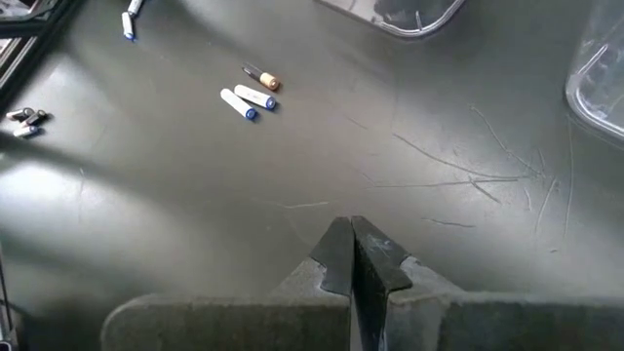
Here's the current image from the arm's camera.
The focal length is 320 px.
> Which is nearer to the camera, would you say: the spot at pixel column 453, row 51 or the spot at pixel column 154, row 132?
The nearer one is the spot at pixel column 453, row 51.
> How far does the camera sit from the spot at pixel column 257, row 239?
Looks like 9.6 inches.
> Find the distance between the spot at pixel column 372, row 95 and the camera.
It's roughly 9.3 inches from the lens.
